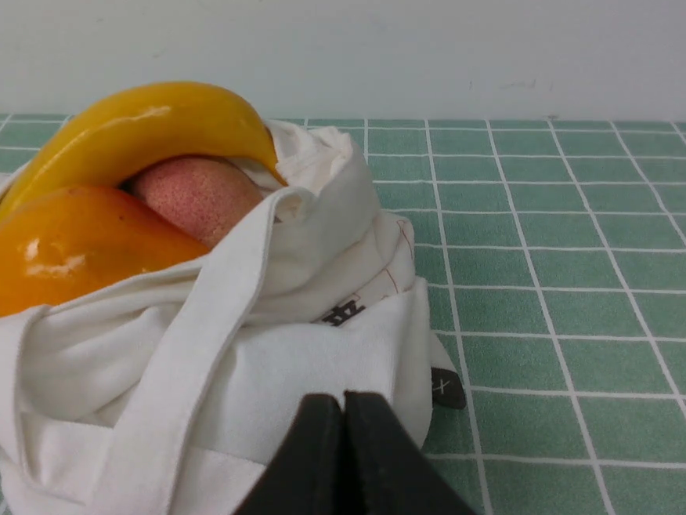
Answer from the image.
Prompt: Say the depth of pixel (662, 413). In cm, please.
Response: It's 33.4 centimeters away.

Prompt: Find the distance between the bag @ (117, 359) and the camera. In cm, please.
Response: Depth: 25.1 centimeters.

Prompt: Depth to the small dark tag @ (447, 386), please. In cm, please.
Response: I'd estimate 32.6 centimeters.

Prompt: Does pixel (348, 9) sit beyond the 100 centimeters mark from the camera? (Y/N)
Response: N

